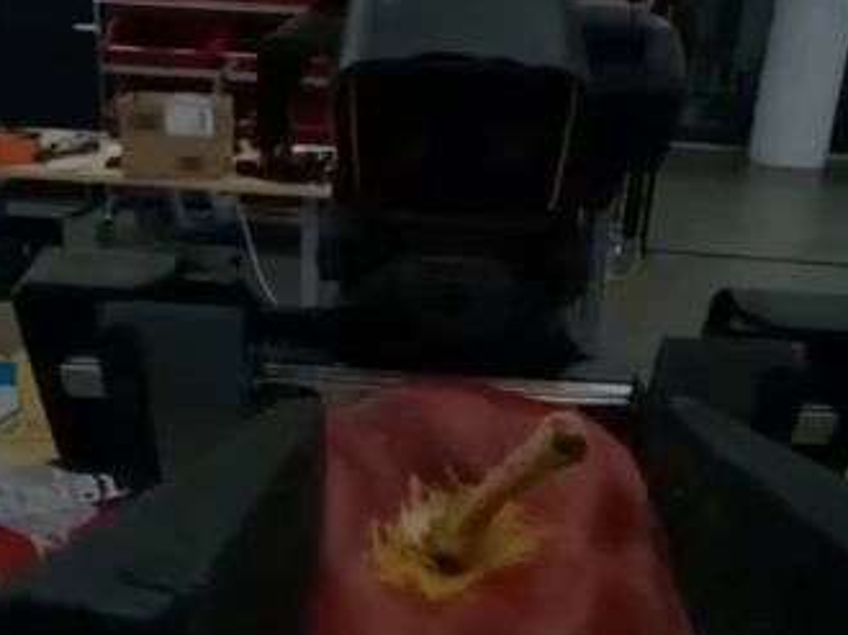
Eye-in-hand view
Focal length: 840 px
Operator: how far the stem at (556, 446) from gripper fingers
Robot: 0.007 m.
